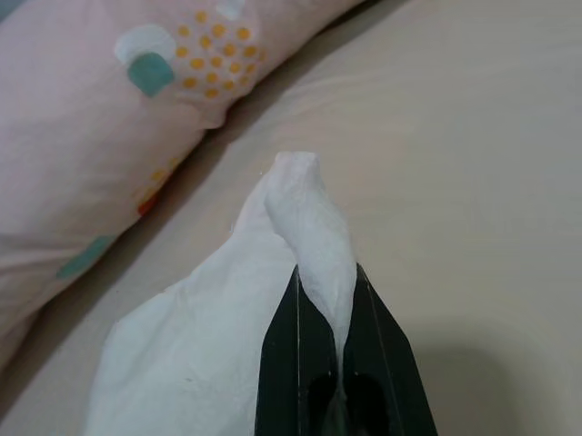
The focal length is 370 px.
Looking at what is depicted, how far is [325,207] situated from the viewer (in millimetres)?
96

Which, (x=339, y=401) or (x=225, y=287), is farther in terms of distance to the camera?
(x=225, y=287)

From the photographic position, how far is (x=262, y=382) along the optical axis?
6.6 cm

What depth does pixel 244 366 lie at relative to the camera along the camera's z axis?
0.106 m

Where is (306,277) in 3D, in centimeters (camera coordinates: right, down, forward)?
(0.3, 1.4, 8.0)

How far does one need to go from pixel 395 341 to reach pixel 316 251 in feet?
0.082

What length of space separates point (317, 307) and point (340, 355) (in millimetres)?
10

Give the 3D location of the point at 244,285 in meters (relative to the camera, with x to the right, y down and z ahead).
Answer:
(-0.016, 0.026, 0.128)

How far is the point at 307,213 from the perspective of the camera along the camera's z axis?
9.3 cm

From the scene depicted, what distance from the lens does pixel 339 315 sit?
0.075m

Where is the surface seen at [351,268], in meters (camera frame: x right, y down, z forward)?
(0.013, 0.012, 0.079)

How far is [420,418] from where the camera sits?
0.060 meters

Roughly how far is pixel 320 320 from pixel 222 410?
4.7 centimetres

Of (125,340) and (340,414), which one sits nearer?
(340,414)

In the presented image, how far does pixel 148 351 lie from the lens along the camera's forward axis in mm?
148

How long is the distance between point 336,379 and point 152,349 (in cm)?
10.3

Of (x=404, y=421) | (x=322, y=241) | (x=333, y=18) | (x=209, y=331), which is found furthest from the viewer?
(x=333, y=18)

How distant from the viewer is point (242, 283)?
0.130 m

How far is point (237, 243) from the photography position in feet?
0.485

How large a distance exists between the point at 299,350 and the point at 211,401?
0.049 m

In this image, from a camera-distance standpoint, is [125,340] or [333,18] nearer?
[125,340]

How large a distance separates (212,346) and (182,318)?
3.5 cm

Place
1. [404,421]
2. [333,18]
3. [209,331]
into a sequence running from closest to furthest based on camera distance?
[404,421]
[209,331]
[333,18]
